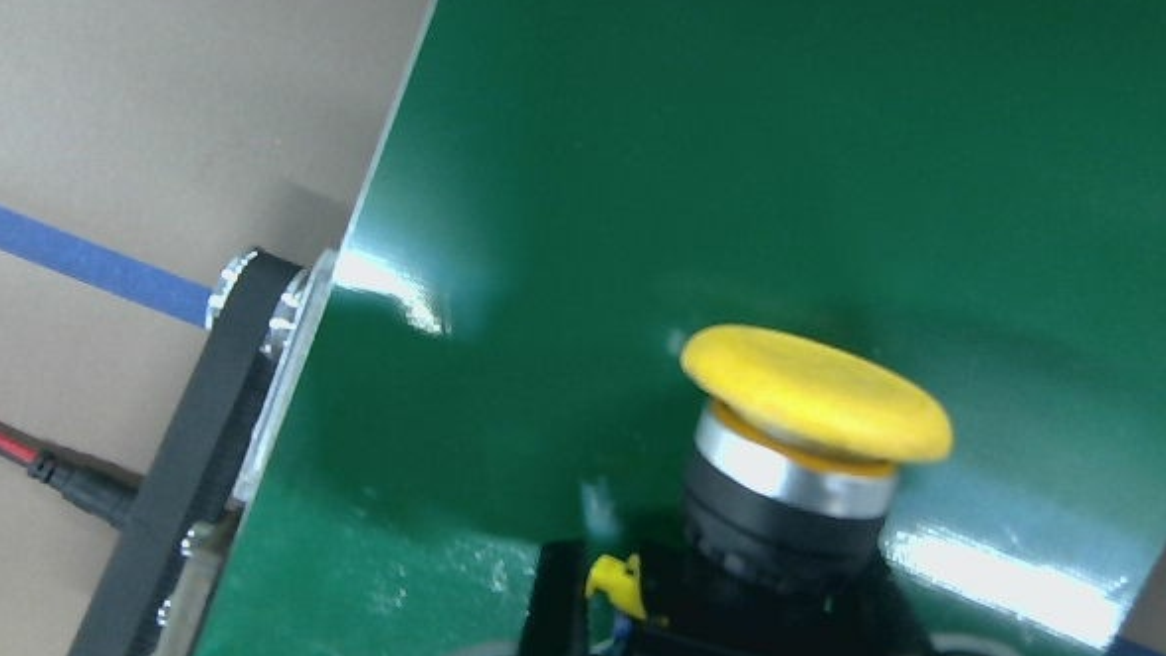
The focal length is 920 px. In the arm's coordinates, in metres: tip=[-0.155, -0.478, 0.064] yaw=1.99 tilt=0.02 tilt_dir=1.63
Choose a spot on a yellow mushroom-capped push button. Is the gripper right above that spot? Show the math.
Yellow mushroom-capped push button: at (816, 399)
Spot straight below the gripper: (706, 594)
Error right in the picture ≈ 0.012 m
Error up in the picture ≈ 0.044 m
Picture right, in the arm's axes = (cos(yaw), sin(yaw)) = (cos(1.99), sin(1.99)) = (-0.407, 0.913)
Picture up, in the arm's axes = (-sin(yaw), cos(yaw)) = (-0.913, -0.407)
Move = error right × picture right + error up × picture up = 0.012 × (-0.407, 0.913) + 0.044 × (-0.913, -0.407) = (-0.045, -0.007) m
Goal = tip + move = (-0.155, -0.478) + (-0.045, -0.007) = (-0.200, -0.485) m
Length of the move = √((-0.045)² + (-0.007)²) = 0.046 m
Lined up (within 0.02 m)? 0.046 ≥ 0.02, so no
